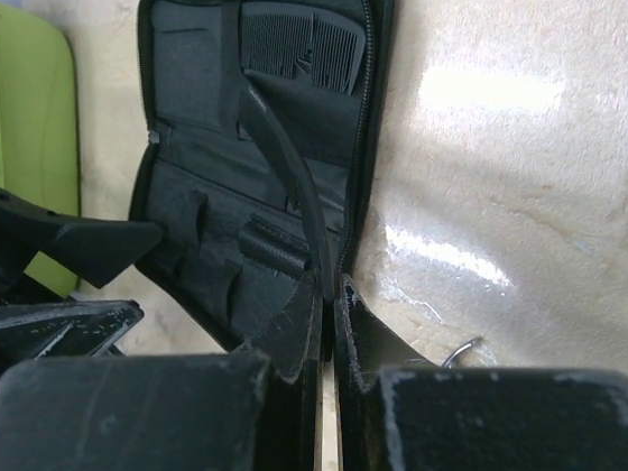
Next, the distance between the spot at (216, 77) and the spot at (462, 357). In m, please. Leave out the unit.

0.213

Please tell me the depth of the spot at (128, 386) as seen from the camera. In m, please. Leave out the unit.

0.033

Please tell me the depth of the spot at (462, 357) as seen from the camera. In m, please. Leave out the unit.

0.186

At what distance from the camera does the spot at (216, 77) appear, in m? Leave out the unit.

0.274

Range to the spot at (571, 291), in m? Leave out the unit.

0.152

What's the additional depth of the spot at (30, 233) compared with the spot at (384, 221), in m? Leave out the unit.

0.108

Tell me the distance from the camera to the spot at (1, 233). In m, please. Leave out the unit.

0.308

